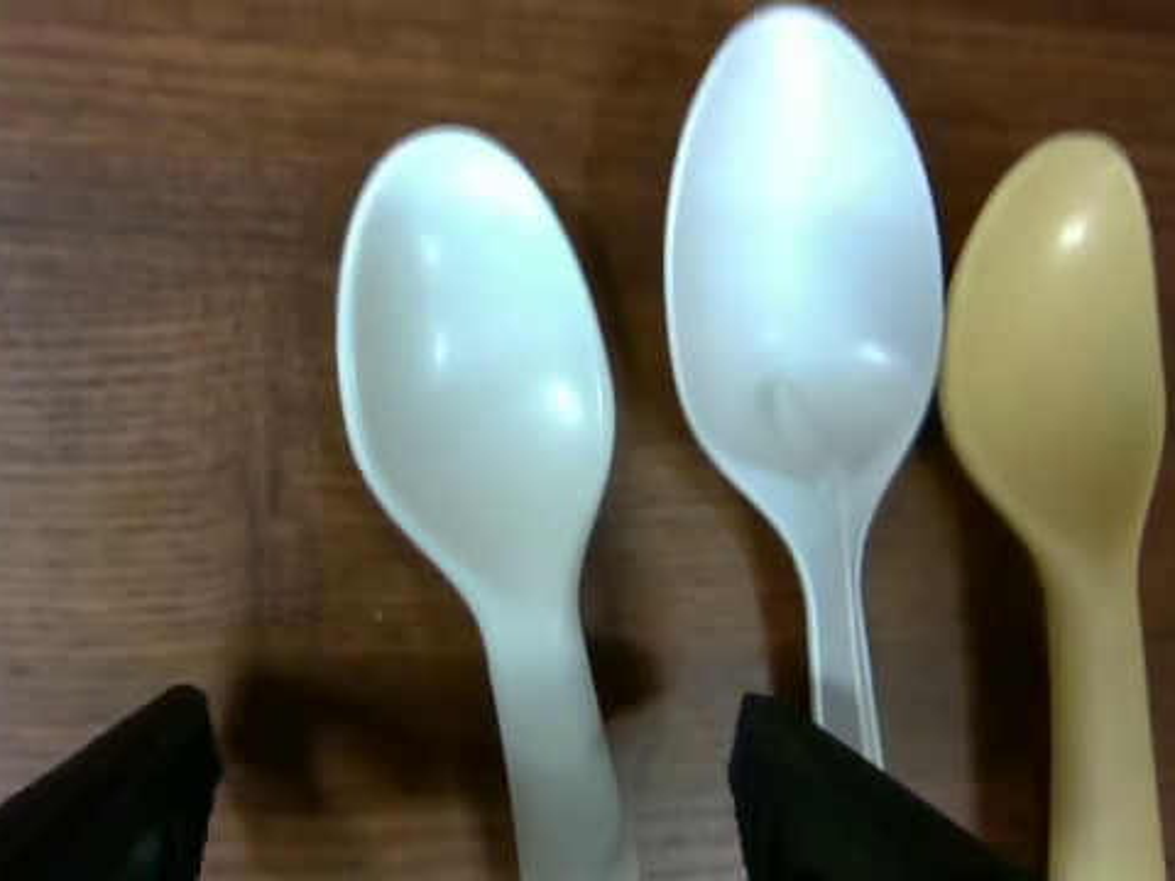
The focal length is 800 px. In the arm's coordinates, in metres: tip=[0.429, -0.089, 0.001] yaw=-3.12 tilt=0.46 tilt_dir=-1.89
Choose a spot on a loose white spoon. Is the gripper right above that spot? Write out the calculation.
Loose white spoon: at (481, 466)
Spot straight below the gripper: (457, 700)
Offset right in the image ≈ 0.001 m
Offset up in the image ≈ 0.032 m
Image right, in the arm's axes = (cos(yaw), sin(yaw)) = (cos(-3.12), sin(-3.12)) = (-1.000, -0.022)
Image up, in the arm's axes = (-sin(yaw), cos(yaw)) = (0.022, -1.000)
Move = offset right × image right + offset up × image up = 0.001 × (-1.000, -0.022) + 0.032 × (0.022, -1.000) = (0.000, -0.032) m
New position = tip + move = (0.429, -0.089) + (0.000, -0.032) = (0.429, -0.121) m
Distance to move = √(0.000² + (-0.032)²) = 0.032 m
Lined up (within 0.02 m)? 0.032 ≥ 0.02, so no
